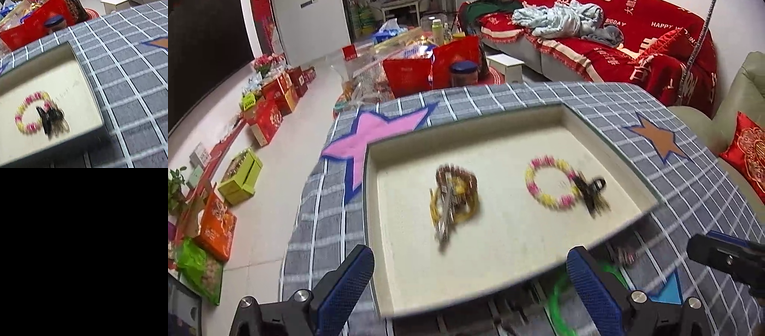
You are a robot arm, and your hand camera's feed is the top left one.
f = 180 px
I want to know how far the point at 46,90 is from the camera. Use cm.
Around 29.3 cm.

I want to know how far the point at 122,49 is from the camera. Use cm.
Around 31.3 cm.

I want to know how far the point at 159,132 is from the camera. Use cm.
Around 17.8 cm.

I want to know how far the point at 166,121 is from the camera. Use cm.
Around 18.5 cm.

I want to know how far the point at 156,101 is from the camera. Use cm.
Around 20.9 cm.

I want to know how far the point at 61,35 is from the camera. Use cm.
Around 44.3 cm.

